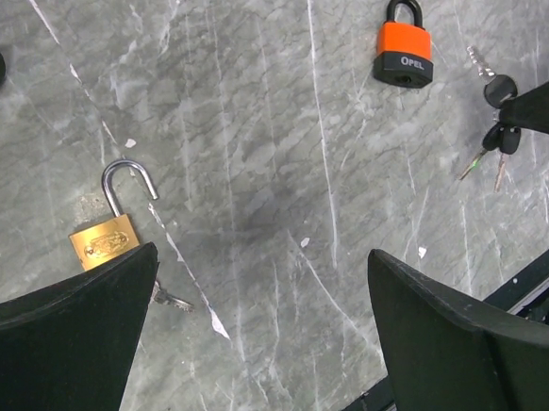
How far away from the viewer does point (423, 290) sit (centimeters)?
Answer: 9.7 cm
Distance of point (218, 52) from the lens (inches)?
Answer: 10.5 in
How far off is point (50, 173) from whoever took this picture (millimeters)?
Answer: 235 mm
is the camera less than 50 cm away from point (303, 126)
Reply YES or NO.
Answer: YES
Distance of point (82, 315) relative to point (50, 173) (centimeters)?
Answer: 17.6 cm
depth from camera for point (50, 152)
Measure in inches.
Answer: 9.2 in
